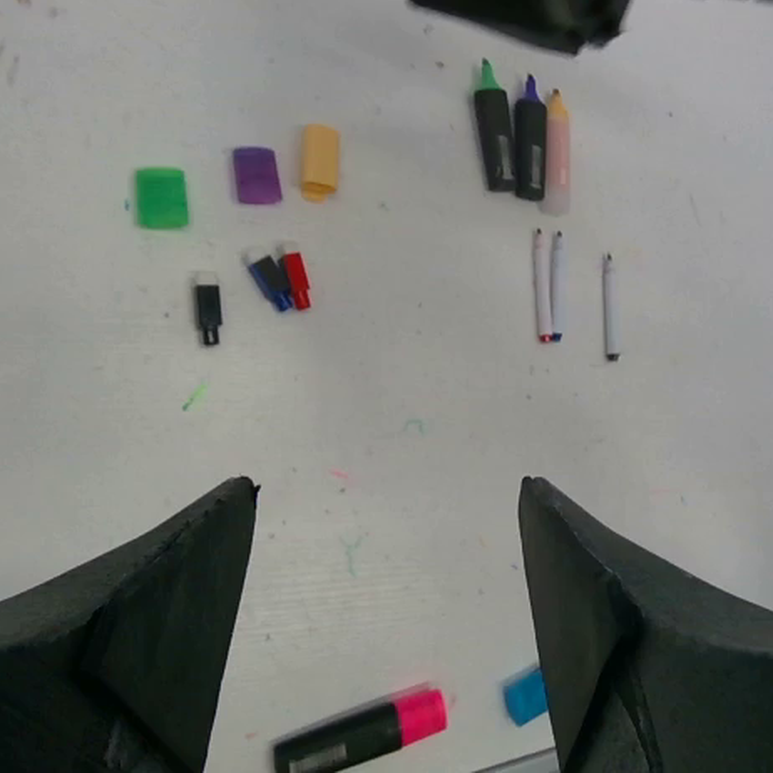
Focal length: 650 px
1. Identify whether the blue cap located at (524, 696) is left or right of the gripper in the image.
right
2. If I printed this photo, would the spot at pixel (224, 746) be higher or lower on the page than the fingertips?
lower
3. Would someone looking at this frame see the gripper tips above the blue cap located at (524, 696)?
yes
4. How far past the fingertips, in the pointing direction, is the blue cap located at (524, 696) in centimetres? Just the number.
5
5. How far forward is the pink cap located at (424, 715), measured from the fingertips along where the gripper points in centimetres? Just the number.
3
